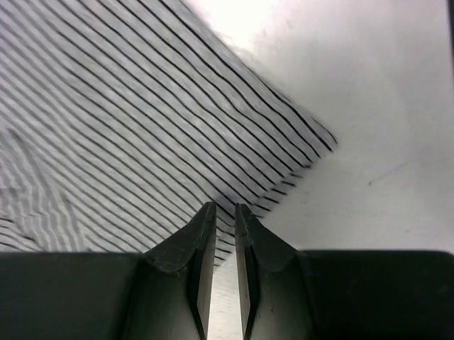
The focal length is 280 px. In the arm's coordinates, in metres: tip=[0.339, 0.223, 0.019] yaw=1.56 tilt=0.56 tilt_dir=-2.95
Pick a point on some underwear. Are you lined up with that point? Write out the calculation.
Underwear: at (142, 106)
Where the gripper would land: (223, 194)
Offset right in the image ≈ -0.045 m
Offset up in the image ≈ 0.050 m
Image right, in the arm's axes = (cos(yaw), sin(yaw)) = (cos(1.56), sin(1.56)) = (0.011, 1.000)
Image up, in the arm's axes = (-sin(yaw), cos(yaw)) = (-1.000, 0.011)
Move = offset right × image right + offset up × image up = -0.045 × (0.011, 1.000) + 0.050 × (-1.000, 0.011) = (-0.050, -0.044) m
Target = tip + move = (0.339, 0.223) + (-0.050, -0.044) = (0.289, 0.179) m
Length of the move = √((-0.050)² + (-0.044)²) = 0.067 m
Lined up (within 0.02 m)? 0.067 ≥ 0.02, so no
